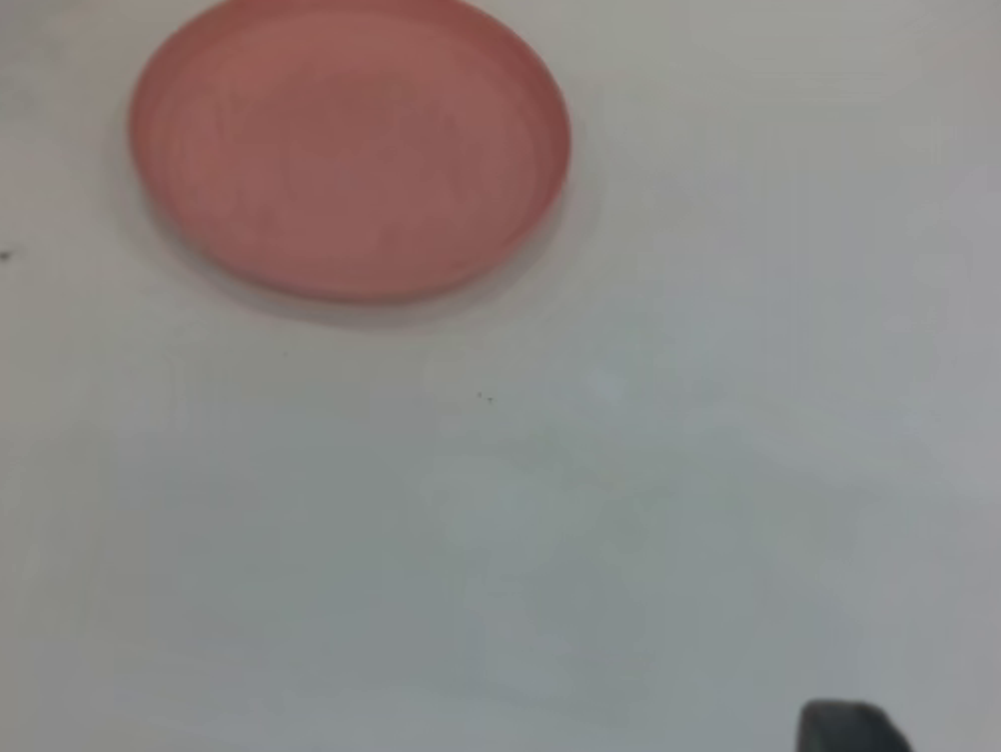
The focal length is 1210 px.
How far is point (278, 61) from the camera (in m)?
0.60
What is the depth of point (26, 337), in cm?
51.3
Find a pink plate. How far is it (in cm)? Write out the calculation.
Pixel: (358, 149)
Edge pixels: (134, 150), (570, 150)
Size in pixels = 570 − 134 = 436 px
Real size ≈ 20.2 cm
Depth = focal length × real size / size in pixels = 1210 × 20.2 / 436 = 56.1 cm
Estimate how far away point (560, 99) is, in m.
0.59
